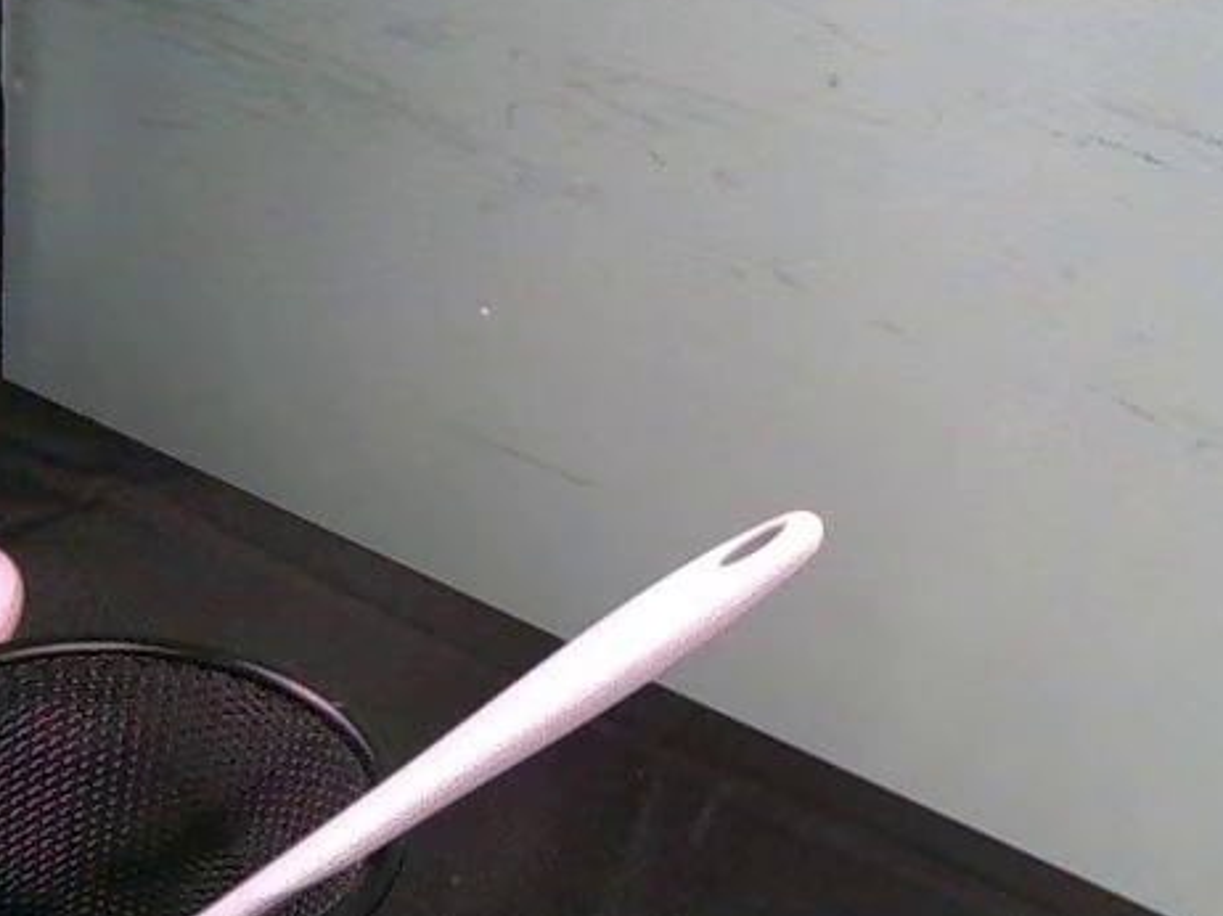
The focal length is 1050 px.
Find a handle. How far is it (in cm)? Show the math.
Position in the image: (689, 607)
Edge pixels: (482, 708), (517, 761)
Size in the image = √((517 - 482)² + (761 - 708)²) = 64 px
Actual size ≈ 1.0 cm
Depth = focal length × actual size / size in the image = 1050 × 1.0 / 64 = 16.4 cm
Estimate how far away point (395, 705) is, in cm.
37.7
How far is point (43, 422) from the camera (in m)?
0.470
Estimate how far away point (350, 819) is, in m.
0.176
